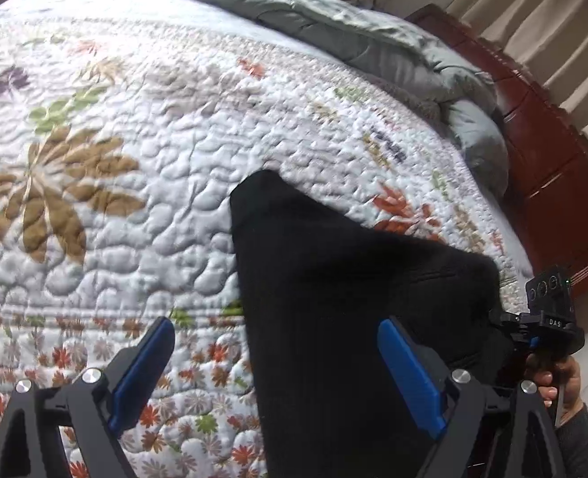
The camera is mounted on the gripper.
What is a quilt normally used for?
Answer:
A quilt is normally used to cover a bed and keep people warm.
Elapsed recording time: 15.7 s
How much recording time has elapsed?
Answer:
The elapsed recording time is 15.7 seconds.
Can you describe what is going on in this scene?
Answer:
A dark piece of clothing is spread over a pale quilted cover printed with flowers and leaves. A gripper with blue pads reaches in from the bottom, and a person's hand is at a second black device by the right edge. Bunched grayish bedding and reddish-brown wood are visible toward the upper right.
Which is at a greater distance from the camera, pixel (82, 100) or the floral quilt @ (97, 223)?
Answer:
Pixel (82, 100)
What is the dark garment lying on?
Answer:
The dark garment is lying on a quilted cover with a floral pattern.
